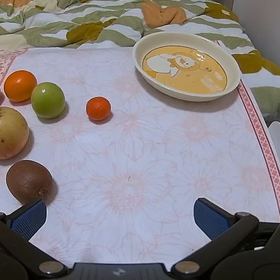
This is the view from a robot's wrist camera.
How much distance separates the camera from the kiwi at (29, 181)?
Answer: 238 mm
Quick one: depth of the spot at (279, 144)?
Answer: 314 mm
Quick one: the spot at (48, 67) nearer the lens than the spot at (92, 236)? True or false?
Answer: false
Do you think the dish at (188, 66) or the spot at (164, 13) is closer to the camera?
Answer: the dish at (188, 66)
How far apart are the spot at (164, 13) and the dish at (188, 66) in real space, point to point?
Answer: 630 mm
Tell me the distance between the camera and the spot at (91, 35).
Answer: 772 mm
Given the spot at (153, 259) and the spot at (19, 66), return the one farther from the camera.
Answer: the spot at (19, 66)
